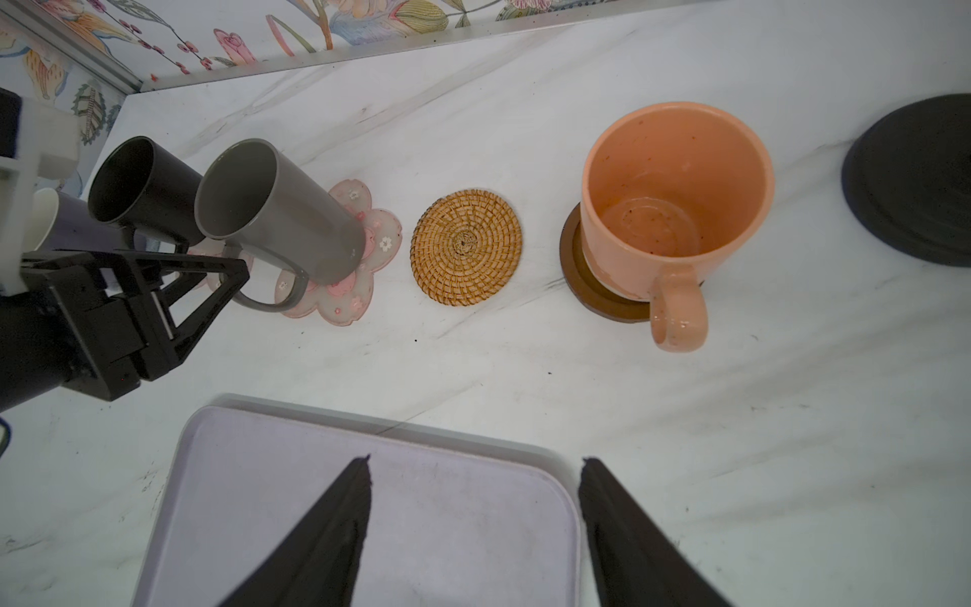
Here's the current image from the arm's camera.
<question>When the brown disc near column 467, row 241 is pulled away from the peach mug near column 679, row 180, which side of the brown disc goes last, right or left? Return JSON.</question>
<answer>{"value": "right"}</answer>
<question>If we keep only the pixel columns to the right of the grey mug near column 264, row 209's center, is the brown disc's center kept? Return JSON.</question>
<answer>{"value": "yes"}</answer>
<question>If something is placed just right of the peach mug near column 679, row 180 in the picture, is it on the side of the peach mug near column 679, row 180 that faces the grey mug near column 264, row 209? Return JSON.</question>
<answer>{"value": "no"}</answer>
